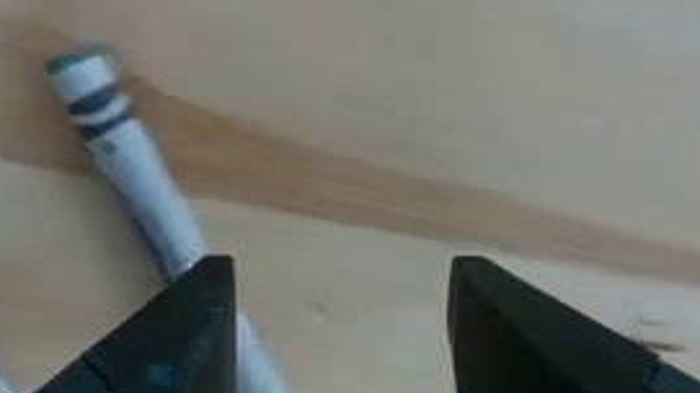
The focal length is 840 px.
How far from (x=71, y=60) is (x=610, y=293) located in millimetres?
101

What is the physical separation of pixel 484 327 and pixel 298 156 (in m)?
0.055

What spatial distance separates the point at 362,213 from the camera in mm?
140

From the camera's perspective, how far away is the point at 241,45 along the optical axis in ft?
0.430

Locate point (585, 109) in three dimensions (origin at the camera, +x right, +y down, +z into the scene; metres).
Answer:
(0.040, -0.015, 0.149)

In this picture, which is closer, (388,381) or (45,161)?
(45,161)

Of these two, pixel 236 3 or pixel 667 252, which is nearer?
pixel 236 3

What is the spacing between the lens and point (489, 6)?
0.141 meters

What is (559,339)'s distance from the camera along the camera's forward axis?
8.2 centimetres

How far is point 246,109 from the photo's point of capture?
13.3 cm

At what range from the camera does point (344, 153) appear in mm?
138

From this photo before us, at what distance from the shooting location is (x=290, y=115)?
0.442 feet

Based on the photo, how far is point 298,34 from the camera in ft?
0.438

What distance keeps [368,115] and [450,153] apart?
0.016 m

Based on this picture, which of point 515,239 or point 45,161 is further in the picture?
point 515,239

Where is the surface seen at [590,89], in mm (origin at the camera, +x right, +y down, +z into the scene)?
(41, -19, 148)

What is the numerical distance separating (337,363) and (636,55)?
75 mm

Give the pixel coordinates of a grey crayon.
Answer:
[182, 262]
